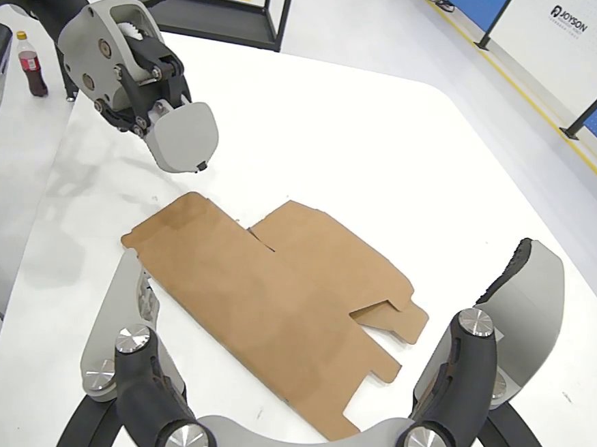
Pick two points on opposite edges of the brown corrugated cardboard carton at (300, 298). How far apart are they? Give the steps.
Actual size ≈ 24.1 cm
Edge pixels: (186, 194), (390, 381)
Size in the image = √((390 − 186)² + (381 − 194)²) = 277 px
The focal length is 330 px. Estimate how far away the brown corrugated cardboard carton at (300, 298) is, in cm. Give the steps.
Distance = focal length × actual size ÷ size in the image = 330 × 24.1 ÷ 277 = 28.7 cm
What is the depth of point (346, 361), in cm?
25.9
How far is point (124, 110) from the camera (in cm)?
24.9
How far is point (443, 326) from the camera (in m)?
0.305
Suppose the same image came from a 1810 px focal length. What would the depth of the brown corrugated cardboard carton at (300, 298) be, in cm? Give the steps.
Distance = focal length × actual size ÷ size in the image = 1810 × 24.1 ÷ 277 = 157.5 cm
